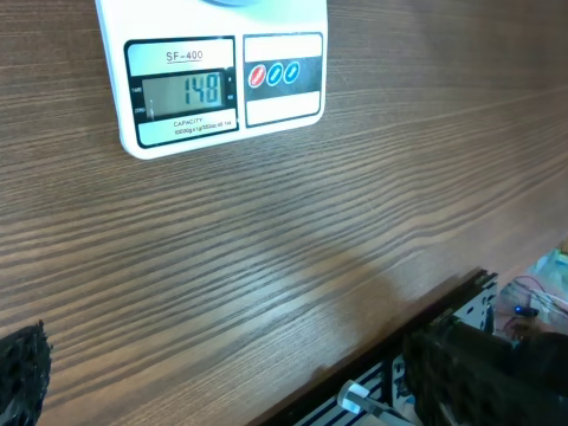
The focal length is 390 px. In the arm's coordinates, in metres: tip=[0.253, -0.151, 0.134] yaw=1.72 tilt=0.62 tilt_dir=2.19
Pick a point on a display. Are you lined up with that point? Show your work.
Display: at (179, 94)
Going straight down, the gripper lands at: (93, 229)
Error right in the picture ~ 0.045 m
Error up in the picture ~ 0.076 m
Picture right, in the arm's axes = (cos(yaw), sin(yaw)) = (cos(1.72), sin(1.72)) = (-0.149, 0.989)
Picture up, in the arm's axes = (-sin(yaw), cos(yaw)) = (-0.989, -0.149)
Move = error right * picture right + error up * picture up = 0.045 * (-0.149, 0.989) + 0.076 * (-0.989, -0.149) = (-0.082, 0.033) m
Target = tip + move = (0.253, -0.151) + (-0.082, 0.033) = (0.171, -0.118) m
Length of the move = sqrt((-0.082)**2 + 0.033**2) = 0.088 m
Lined up (within 0.02 m)? 0.088 >= 0.02, so no
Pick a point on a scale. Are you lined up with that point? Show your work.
Scale: at (218, 63)
Going straight down, the gripper lands at: (93, 229)
Error right in the picture ~ 0.069 m
Error up in the picture ~ 0.095 m
Picture right, in the arm's axes = (cos(yaw), sin(yaw)) = (cos(1.72), sin(1.72)) = (-0.149, 0.989)
Picture up, in the arm's axes = (-sin(yaw), cos(yaw)) = (-0.989, -0.149)
Move = error right * picture right + error up * picture up = 0.069 * (-0.149, 0.989) + 0.095 * (-0.989, -0.149) = (-0.104, 0.054) m
Target = tip + move = (0.253, -0.151) + (-0.104, 0.054) = (0.149, -0.097) m
Length of the move = sqrt((-0.104)**2 + 0.054**2) = 0.117 m
Lined up (within 0.02 m)? 0.117 >= 0.02, so no
